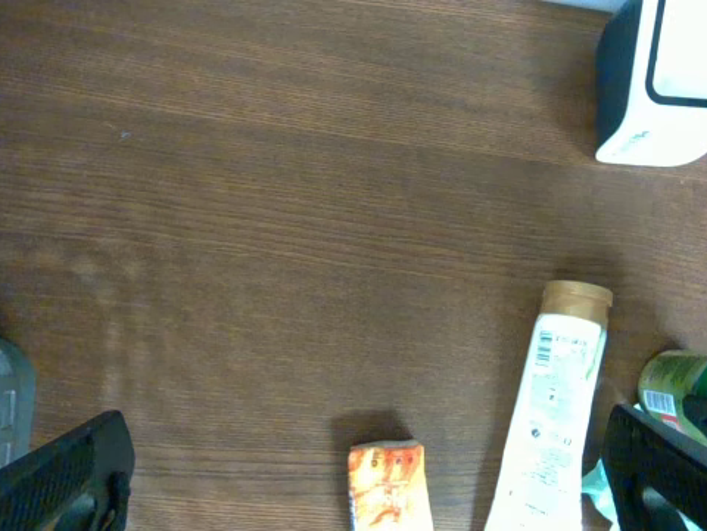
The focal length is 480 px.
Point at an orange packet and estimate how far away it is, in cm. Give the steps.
Position in the image: (391, 508)
Opposite edges: (349, 488), (425, 485)
Size in pixels = √((425 − 349)² + (488 − 485)²) = 76 px
Real size ≈ 5.3 cm
Depth = focal length × real size / size in pixels = 480 × 5.3 / 76 = 33.5 cm
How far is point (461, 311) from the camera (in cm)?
37.7
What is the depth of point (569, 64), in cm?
41.7
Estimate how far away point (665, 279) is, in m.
0.398
